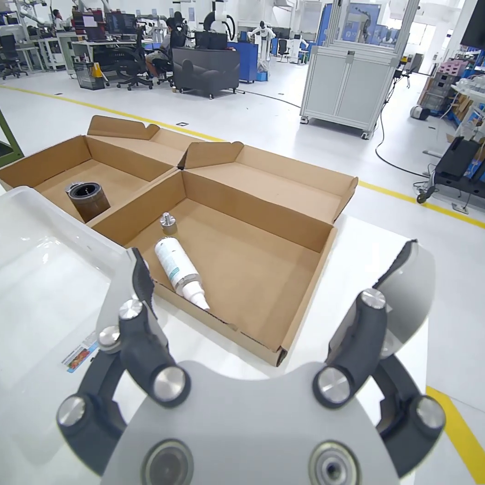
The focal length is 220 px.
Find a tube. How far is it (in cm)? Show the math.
Position in the image: (177, 271)
Edge pixels: (170, 283), (195, 269)
Size in pixels = sqrt((195 - 170)^2 + (283 - 269)^2) = 29 px
True size: about 3.9 cm
Depth = focal length * true size / size in pixels = 220 * 3.9 / 29 = 29.6 cm
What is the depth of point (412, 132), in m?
2.570
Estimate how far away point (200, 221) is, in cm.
43.9
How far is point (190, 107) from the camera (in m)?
2.697
